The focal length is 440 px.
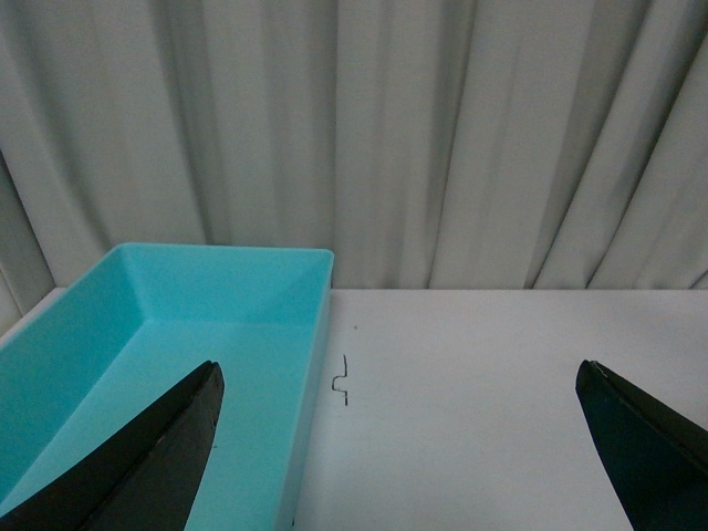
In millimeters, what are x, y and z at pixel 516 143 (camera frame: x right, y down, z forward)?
(174, -138, 470)

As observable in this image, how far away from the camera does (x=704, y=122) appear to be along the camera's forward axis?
0.459 metres

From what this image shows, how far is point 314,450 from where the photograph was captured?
0.382 meters

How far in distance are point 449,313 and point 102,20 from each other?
480mm

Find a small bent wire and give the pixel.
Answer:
[345,372]

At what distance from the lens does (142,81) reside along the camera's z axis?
43.6 cm

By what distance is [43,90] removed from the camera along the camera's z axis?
453 millimetres

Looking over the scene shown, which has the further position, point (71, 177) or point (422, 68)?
point (71, 177)

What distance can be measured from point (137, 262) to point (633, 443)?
0.506 metres

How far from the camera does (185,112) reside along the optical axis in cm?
46.9

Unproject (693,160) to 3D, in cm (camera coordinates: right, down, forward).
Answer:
(37.7, -12.3, 48.6)

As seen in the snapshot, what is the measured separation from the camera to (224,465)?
1.200ft

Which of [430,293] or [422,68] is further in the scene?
[430,293]

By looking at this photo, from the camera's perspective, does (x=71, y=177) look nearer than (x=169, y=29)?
No

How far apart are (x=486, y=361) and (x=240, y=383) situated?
0.861ft

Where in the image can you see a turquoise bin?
(322, 320)

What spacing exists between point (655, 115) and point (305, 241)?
416 mm

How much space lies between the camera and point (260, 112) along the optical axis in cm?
45.4

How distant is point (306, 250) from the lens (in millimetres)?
470
